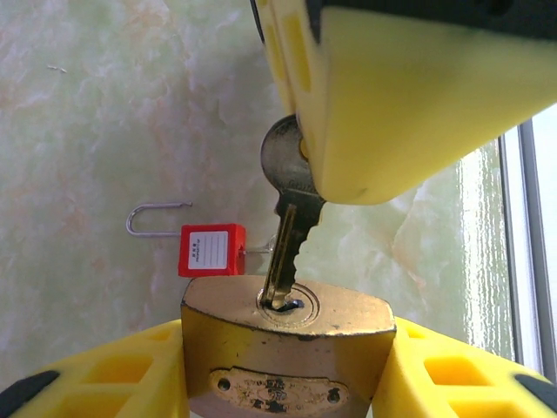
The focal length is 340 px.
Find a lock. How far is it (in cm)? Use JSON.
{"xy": [310, 359], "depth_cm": 7.1}
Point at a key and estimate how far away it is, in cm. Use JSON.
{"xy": [285, 165], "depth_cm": 6.6}
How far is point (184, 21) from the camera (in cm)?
32.6
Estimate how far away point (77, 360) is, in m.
0.066
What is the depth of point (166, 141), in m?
0.301
